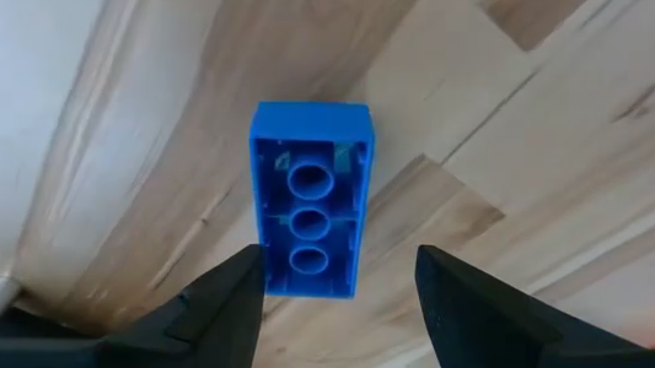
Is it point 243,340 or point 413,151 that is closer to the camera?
point 243,340

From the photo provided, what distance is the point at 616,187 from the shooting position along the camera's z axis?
0.463 feet

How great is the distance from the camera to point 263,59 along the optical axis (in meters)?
0.114

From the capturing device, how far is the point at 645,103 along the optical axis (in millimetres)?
123

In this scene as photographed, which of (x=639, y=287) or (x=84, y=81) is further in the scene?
(x=639, y=287)

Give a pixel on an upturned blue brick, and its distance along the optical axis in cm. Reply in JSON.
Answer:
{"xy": [311, 201], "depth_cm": 11.6}

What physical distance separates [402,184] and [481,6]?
0.059 metres

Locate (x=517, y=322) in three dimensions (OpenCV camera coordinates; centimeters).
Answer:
(3.2, 2.3, 6.7)

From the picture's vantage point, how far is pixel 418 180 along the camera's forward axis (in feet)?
0.456

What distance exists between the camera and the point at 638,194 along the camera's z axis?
0.143m

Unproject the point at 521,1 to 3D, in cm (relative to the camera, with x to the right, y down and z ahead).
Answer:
(5.0, -4.7, 10.6)

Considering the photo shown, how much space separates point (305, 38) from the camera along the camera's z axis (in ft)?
0.363

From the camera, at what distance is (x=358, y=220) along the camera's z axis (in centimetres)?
11.8

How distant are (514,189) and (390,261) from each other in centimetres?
5.4

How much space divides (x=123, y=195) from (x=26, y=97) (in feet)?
0.141

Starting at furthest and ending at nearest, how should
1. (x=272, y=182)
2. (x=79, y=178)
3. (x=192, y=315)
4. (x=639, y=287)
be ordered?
(x=639, y=287) → (x=79, y=178) → (x=272, y=182) → (x=192, y=315)

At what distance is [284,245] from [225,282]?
51 mm

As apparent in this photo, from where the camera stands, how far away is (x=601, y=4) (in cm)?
10.6
